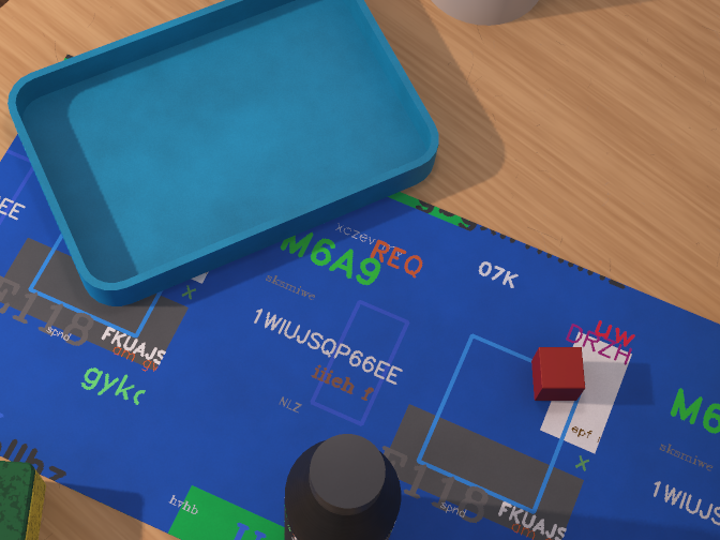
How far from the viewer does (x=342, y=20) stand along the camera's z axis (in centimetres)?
74.4

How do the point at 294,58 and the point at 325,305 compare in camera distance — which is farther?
the point at 294,58

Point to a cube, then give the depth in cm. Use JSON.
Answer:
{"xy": [558, 374], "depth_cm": 64.8}

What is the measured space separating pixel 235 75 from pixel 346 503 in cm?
30.7

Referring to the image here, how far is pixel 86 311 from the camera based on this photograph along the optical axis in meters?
0.67

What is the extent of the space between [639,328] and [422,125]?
0.16 metres

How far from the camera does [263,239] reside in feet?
2.23

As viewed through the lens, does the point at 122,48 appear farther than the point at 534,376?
Yes

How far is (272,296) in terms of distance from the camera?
0.68 m

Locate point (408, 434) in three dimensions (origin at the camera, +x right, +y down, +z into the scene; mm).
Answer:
(25, 83, 654)

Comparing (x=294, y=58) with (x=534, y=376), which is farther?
(x=294, y=58)

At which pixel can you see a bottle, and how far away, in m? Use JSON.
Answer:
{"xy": [341, 492], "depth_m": 0.505}

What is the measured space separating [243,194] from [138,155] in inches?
2.45

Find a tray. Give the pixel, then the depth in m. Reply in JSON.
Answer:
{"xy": [219, 137], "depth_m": 0.710}

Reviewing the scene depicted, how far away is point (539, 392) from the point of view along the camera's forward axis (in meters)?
0.65

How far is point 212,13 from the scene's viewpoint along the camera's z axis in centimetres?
72.1

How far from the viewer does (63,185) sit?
0.69 meters

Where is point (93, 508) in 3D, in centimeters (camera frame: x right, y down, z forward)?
(-13.1, 11.7, 63.1)

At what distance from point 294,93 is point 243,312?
133 millimetres

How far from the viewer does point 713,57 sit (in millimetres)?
753
